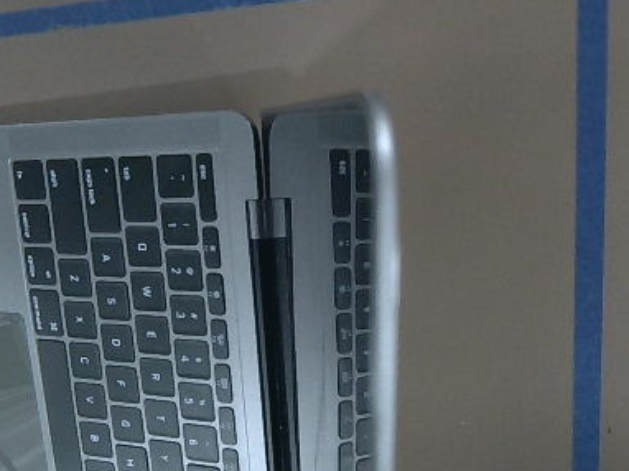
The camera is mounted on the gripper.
Question: Report the depth value at the spot at (x=588, y=239).
Answer: The spot at (x=588, y=239) sits about 11.1 inches away.

Question: Report the depth value at the spot at (x=275, y=178).
Answer: The spot at (x=275, y=178) sits about 12.1 inches away.

Question: Report the depth value at the spot at (x=155, y=341).
Answer: The spot at (x=155, y=341) sits about 13.1 inches away.

Question: Report the depth value at the spot at (x=219, y=211).
Answer: The spot at (x=219, y=211) sits about 12.4 inches away.

Question: Report the depth value at the spot at (x=468, y=117).
Answer: The spot at (x=468, y=117) sits about 11.4 inches away.

Question: Report the depth value at the spot at (x=415, y=331).
Answer: The spot at (x=415, y=331) sits about 12.2 inches away.

Question: In this picture, how far from the camera is the spot at (x=475, y=205)?
Answer: Somewhere near 11.5 inches.

